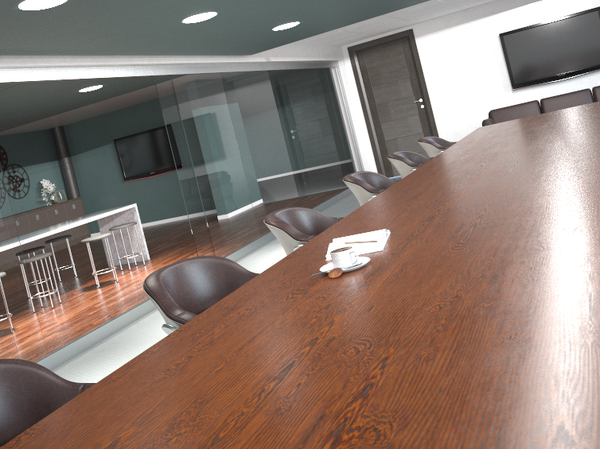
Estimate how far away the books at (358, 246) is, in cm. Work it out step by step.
Edges: (327, 251), (388, 238)
Actual size ≈ 20.1 cm
Size in pixels = sqrt((388 - 327)^2 + (251 - 238)^2) = 62 px
Focal length ≈ 710 px
Depth = focal length * actual size / size in pixels = 710 * 20.1 / 62 = 230.2 cm
